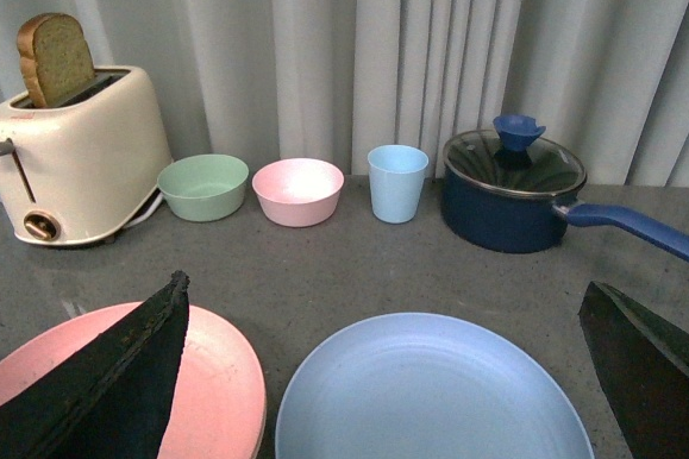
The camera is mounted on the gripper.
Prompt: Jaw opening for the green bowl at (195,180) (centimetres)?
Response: 11.1 cm.

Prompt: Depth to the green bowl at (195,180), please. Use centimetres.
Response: 67.5 cm.

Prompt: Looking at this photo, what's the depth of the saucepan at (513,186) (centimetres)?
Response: 52.7 cm.

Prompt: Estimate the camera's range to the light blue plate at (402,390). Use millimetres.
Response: 393 mm.

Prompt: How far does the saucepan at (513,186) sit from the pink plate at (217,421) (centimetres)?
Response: 37.8 cm.

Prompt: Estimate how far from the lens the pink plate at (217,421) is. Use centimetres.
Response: 36.4 cm.

